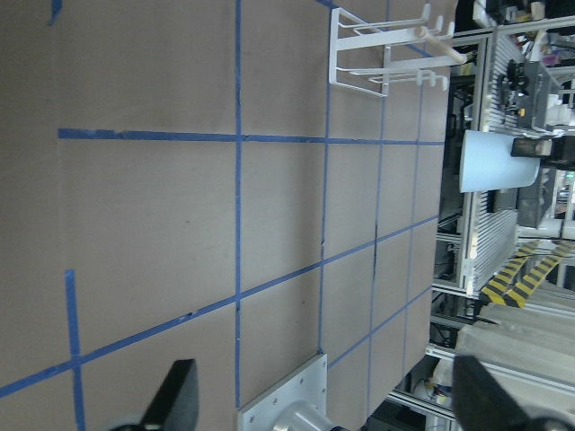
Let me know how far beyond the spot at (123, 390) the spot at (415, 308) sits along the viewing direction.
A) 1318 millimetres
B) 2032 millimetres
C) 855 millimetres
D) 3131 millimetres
C) 855 millimetres
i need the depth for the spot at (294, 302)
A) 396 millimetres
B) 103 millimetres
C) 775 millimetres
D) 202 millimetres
C) 775 millimetres
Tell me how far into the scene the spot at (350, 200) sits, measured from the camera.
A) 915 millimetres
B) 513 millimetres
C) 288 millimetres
A) 915 millimetres
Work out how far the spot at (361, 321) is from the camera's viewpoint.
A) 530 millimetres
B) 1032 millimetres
B) 1032 millimetres
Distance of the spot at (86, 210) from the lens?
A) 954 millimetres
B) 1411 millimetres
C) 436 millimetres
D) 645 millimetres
C) 436 millimetres
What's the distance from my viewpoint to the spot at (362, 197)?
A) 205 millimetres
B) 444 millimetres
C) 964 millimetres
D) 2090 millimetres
C) 964 millimetres
